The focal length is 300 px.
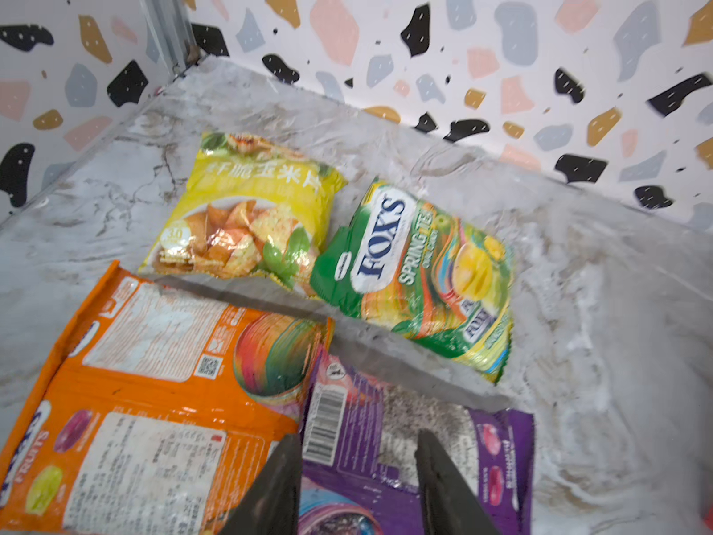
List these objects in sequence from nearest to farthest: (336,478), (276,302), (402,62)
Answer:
(336,478), (276,302), (402,62)

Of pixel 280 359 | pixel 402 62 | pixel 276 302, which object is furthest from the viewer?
pixel 402 62

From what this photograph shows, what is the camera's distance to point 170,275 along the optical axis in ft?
0.75

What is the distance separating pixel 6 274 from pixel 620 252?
0.53 m

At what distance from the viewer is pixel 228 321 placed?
18.8 cm

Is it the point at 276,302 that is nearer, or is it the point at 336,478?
the point at 336,478

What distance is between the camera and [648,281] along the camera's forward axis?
298 millimetres

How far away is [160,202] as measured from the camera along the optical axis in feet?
0.86

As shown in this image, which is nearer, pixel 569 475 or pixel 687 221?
pixel 569 475

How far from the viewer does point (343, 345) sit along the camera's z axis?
0.723 ft

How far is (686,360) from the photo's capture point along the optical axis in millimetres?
255

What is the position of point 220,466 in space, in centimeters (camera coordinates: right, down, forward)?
(-6.6, 9.1, 14.4)

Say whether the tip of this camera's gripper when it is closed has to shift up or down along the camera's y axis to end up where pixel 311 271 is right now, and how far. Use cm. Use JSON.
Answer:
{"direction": "up", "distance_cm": 5.1}

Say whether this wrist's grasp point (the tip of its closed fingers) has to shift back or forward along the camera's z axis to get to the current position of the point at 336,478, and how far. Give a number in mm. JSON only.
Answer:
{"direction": "forward", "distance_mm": 43}

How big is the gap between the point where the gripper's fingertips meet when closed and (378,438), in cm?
6.4

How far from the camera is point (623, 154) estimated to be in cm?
34.5

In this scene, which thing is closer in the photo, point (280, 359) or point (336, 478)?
point (336, 478)

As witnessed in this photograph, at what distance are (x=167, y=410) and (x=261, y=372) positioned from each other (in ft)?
0.16

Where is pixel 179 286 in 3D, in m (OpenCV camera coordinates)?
(-0.131, 0.014, 0.224)

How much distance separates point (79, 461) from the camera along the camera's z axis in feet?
0.45

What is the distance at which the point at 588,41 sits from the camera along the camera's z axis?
11.11 inches

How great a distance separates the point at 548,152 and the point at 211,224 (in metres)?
0.38

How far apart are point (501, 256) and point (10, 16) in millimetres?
446

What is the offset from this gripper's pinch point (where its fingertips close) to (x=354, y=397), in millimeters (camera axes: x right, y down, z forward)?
(-3, 12, 66)

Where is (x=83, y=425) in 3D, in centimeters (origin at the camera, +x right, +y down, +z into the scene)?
(-13.2, 7.1, 14.5)

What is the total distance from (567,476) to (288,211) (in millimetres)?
256

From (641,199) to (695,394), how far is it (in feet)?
0.79
